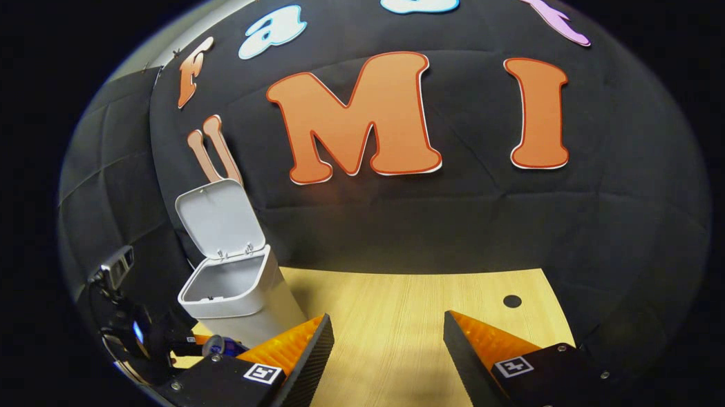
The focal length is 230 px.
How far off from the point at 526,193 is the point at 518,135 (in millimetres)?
183

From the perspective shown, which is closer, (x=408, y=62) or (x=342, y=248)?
(x=408, y=62)

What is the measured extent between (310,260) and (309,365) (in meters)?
0.77

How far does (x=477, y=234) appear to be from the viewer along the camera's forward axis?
0.59 metres

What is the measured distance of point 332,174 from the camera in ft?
1.93

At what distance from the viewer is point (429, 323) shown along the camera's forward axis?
1.736 ft

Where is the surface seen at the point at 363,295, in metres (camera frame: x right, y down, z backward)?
(-0.002, 0.349, -0.689)

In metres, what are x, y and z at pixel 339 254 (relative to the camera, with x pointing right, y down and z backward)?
(-0.082, 0.200, -0.758)

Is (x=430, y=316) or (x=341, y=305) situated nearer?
(x=430, y=316)

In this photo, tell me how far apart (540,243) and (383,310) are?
57.8cm

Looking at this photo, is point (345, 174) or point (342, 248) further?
point (342, 248)

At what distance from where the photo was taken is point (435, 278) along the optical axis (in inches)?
28.30

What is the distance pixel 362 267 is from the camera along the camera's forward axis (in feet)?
2.54

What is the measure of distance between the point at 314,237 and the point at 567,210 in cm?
83.7

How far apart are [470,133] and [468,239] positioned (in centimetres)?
35.5

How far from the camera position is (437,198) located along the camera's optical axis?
558 mm

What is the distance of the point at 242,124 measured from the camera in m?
0.55

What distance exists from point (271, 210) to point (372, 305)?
0.49m

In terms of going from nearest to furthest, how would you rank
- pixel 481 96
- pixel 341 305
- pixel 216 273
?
pixel 481 96
pixel 216 273
pixel 341 305

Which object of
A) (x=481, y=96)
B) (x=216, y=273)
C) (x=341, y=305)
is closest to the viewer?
(x=481, y=96)

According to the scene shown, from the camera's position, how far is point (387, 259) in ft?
2.39

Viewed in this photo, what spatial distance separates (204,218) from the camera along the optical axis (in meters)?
0.47

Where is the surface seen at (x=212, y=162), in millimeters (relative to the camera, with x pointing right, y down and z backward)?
(-550, -186, -666)
